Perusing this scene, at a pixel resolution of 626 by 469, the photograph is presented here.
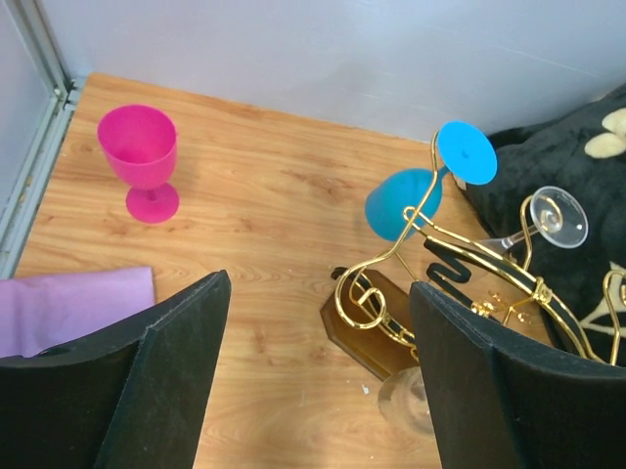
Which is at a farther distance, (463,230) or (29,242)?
(463,230)

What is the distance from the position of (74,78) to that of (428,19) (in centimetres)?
57.9

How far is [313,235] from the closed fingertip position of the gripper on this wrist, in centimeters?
48.0

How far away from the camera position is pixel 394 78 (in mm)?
635

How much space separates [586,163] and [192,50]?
24.53 inches

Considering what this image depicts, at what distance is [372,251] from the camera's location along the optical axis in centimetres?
64.7

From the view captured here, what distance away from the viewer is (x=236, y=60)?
608mm

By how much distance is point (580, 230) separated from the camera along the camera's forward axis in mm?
399

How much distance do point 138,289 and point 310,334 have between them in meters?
0.245

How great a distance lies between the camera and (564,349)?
0.663 m

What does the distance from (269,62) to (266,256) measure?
31.2 centimetres

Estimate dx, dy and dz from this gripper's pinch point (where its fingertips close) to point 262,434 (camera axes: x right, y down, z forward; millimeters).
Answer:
(-73, 237, 344)

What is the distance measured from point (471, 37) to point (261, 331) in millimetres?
533

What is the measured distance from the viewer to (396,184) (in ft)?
1.533

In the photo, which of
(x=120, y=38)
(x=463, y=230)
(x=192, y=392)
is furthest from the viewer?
(x=463, y=230)

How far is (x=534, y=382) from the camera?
0.063 metres

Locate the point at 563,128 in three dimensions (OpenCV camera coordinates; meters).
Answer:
(0.398, -0.178, 0.614)

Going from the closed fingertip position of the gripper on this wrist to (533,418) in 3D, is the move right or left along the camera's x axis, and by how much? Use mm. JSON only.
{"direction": "right", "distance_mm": 36}

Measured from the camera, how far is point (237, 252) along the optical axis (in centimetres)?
58.2

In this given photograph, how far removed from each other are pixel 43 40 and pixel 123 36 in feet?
0.378

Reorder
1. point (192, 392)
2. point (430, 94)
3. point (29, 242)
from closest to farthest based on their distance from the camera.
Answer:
1. point (192, 392)
2. point (29, 242)
3. point (430, 94)

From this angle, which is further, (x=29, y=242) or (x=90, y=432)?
(x=29, y=242)

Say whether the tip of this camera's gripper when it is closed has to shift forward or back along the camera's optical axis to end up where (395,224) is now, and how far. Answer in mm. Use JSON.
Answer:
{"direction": "forward", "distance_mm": 329}

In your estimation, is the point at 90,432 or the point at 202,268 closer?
the point at 90,432

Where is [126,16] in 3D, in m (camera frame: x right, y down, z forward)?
(-0.277, -0.320, 0.543)

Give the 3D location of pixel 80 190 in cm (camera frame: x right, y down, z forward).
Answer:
(-34.8, -7.0, 55.3)

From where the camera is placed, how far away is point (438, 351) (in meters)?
0.112
